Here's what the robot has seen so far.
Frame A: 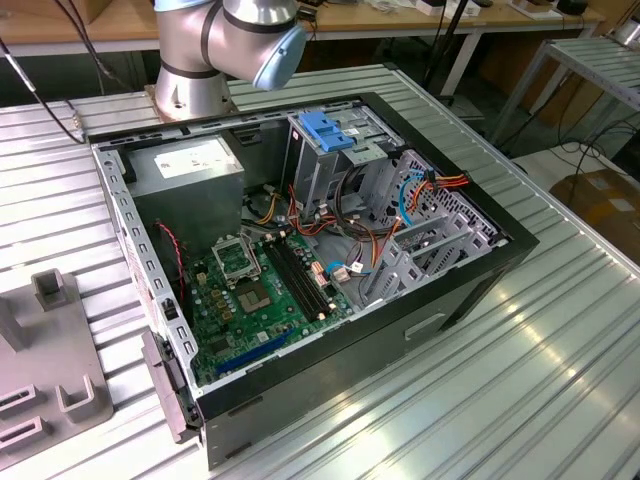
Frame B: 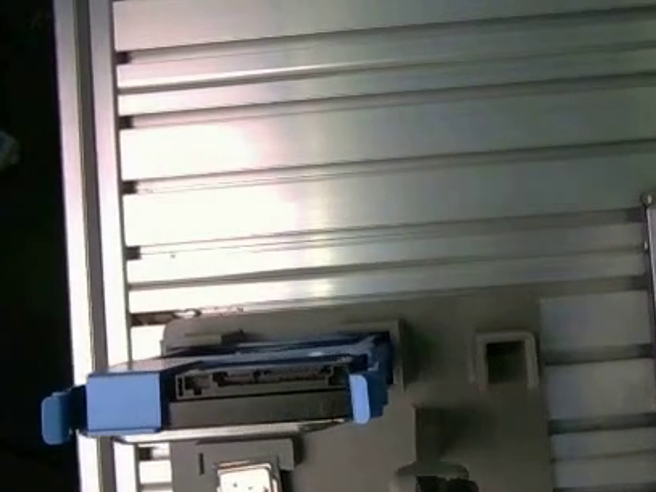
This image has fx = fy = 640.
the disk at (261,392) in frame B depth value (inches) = 8.8
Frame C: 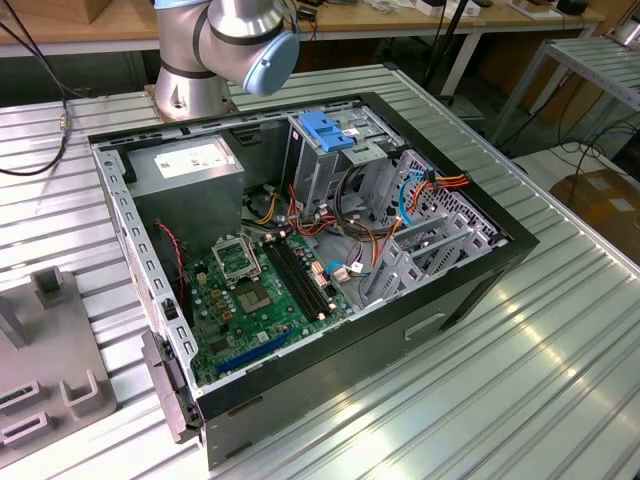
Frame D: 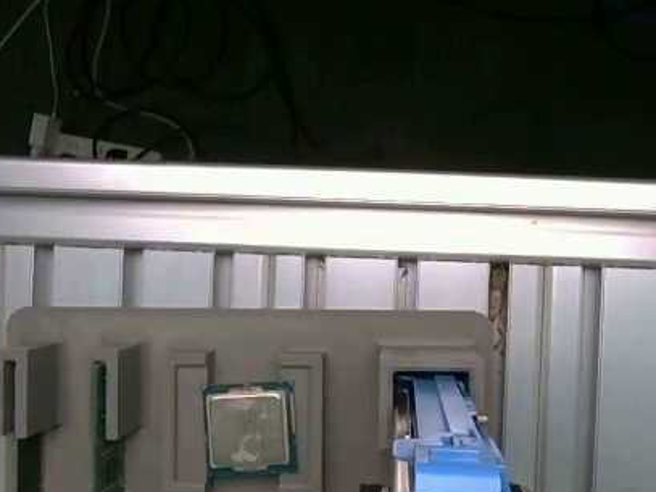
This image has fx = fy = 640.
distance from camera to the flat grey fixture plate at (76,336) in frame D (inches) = 11.0
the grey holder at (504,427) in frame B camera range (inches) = 14.0
